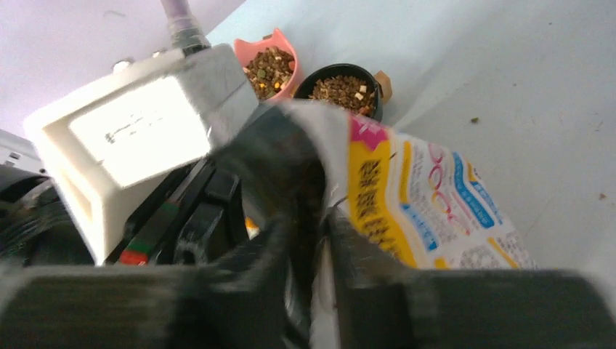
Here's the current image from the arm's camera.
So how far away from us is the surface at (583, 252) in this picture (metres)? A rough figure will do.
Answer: 0.33m
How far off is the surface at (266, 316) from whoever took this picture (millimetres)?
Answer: 68mm
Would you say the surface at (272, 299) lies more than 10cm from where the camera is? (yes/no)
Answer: no
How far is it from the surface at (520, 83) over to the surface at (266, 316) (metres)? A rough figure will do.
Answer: 0.48m
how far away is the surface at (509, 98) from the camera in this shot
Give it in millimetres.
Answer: 413mm
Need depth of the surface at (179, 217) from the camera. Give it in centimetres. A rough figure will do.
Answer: 12cm
